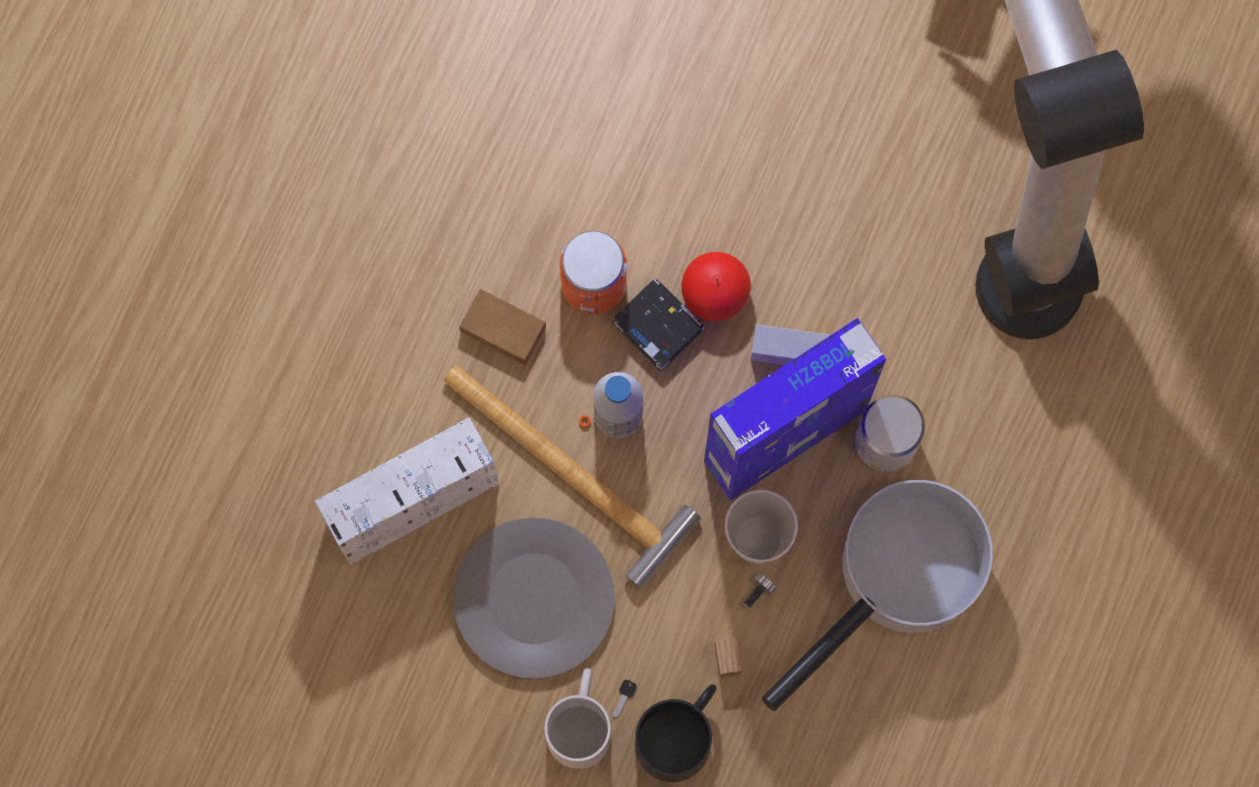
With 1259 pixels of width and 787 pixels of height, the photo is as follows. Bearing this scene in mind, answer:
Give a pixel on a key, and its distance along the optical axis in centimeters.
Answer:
[626,694], 386.2 centimeters

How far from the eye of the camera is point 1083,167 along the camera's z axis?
3.452 meters

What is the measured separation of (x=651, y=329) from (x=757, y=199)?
21.3cm

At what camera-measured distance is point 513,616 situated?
387.8 centimetres

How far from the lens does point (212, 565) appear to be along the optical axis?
12.773 feet

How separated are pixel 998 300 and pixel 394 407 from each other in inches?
28.78

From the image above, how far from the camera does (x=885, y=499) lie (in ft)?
12.741

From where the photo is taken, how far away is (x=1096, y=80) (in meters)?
3.352

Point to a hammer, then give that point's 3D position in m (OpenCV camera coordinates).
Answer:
(582, 481), at (-0.055, 0.104, 3.887)

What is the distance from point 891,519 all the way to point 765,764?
32.6 cm

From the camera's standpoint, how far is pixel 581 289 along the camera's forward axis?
383.8cm

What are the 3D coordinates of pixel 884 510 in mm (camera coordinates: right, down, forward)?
(303, 138, 3902)

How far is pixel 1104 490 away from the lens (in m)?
3.911

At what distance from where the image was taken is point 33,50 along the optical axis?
4.013m

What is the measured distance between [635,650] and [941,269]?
59.0 cm

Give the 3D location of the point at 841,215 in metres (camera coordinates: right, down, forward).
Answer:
(0.256, -0.214, 3.975)
